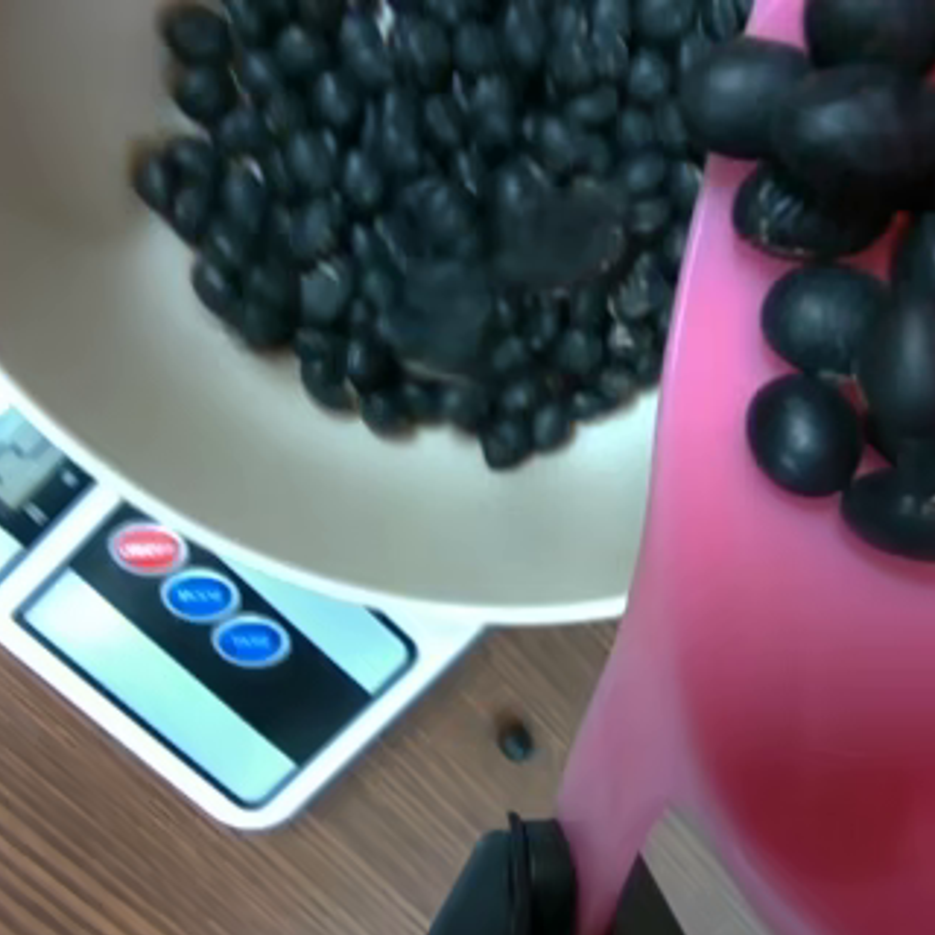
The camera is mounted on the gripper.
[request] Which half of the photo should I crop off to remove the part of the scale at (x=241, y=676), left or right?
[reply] left
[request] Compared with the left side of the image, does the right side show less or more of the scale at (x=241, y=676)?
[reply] less
